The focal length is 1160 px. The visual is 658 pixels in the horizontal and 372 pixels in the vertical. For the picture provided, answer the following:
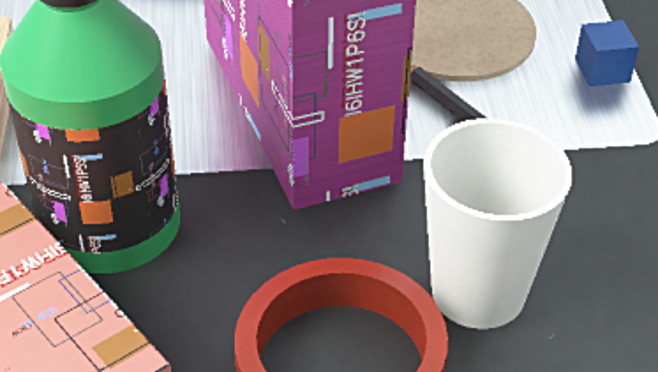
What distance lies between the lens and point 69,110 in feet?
1.66

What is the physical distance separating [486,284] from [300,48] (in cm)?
13.8

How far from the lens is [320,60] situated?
21.55 inches

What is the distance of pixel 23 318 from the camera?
1.671 ft

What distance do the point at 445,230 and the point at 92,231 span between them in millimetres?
168

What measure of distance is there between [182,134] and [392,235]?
0.14 m

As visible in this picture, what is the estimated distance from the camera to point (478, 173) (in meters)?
0.55

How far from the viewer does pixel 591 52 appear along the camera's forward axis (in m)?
0.68

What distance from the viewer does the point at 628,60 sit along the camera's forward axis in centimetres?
68.0

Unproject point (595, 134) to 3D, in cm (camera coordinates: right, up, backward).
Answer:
(15.3, 2.9, -65.7)

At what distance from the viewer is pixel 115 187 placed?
541mm

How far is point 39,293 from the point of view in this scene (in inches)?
20.44

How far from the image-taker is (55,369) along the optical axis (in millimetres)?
490

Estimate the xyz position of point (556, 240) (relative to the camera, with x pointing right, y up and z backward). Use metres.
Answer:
(0.119, -0.029, -0.598)

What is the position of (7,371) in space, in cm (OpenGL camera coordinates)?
(-13.0, -7.5, -48.9)
